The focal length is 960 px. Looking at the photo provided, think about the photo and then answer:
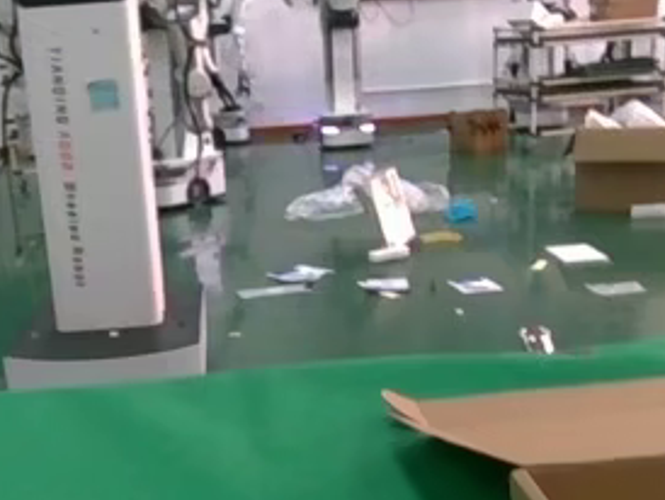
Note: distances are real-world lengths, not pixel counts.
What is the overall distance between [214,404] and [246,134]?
18.772ft

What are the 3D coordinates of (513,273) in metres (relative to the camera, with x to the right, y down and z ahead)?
(0.670, 0.096, 3.708)

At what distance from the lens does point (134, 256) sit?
7.490 ft

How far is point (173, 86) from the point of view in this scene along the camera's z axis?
14.548 ft

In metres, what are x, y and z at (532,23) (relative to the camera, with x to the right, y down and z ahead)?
(1.153, -1.312, 5.956)

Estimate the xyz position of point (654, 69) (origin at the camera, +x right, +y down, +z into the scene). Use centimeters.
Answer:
(179.9, -100.2, 578.8)

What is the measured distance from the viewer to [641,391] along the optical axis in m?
0.731

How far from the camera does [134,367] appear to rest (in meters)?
2.132

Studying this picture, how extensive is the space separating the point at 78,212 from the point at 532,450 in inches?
72.07

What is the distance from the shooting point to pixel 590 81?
5793mm

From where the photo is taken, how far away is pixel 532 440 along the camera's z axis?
60.1cm

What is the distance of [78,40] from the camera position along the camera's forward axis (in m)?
2.177

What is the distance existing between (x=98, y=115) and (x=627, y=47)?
14.282ft

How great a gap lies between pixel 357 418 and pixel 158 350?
60.41 inches

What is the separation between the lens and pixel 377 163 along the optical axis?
5624 mm

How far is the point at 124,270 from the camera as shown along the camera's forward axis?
7.511 ft
